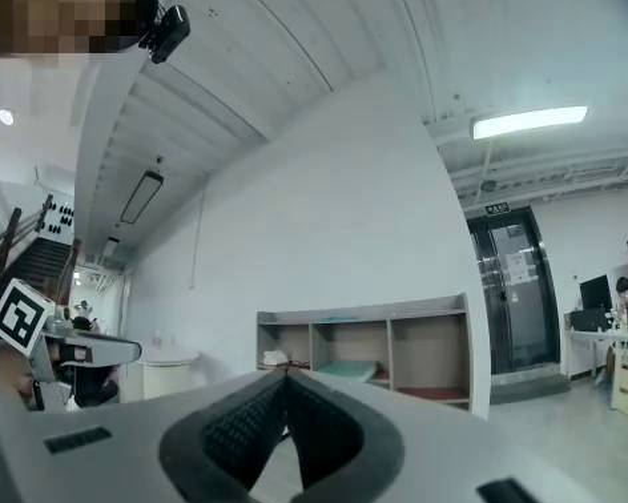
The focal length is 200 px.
Q1. Compute the depth of pixel <419, 382> in camera coordinates. Roughly is fine.
A1. Its depth is about 24 inches.

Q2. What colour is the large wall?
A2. The large wall is white.

Q3. Looking at this photo, what's the depth of the spot at <349, 369>? Roughly is fine.
A3. Close to 26 inches.

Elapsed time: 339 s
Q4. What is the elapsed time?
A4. 339 s

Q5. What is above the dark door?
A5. A small exit sign

Q6. Tell me how far into the scene pixel <457, 260> sits, measured from the camera. Roughly is fine.
A6. Approximately 27 inches.

Q7. distance between pixel <210, 133> and the spot at <349, 369>? Roughly is fine.
A7. 80 inches or so.

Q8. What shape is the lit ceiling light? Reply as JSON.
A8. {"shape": "rectangular"}

